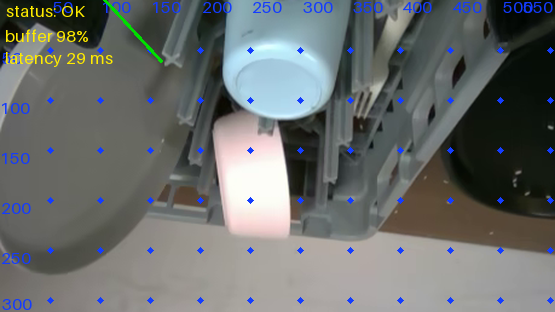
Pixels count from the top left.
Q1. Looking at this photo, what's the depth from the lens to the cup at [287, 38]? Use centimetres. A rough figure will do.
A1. 19 cm

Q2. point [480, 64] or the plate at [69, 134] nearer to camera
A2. point [480, 64]

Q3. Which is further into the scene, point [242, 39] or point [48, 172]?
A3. point [48, 172]

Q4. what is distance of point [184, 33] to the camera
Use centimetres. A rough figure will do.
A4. 23 cm

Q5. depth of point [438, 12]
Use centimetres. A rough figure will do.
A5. 24 cm

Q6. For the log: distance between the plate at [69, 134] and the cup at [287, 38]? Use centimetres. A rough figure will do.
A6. 15 cm

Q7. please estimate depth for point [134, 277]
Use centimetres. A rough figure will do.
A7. 56 cm

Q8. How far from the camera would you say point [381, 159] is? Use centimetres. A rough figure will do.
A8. 36 cm

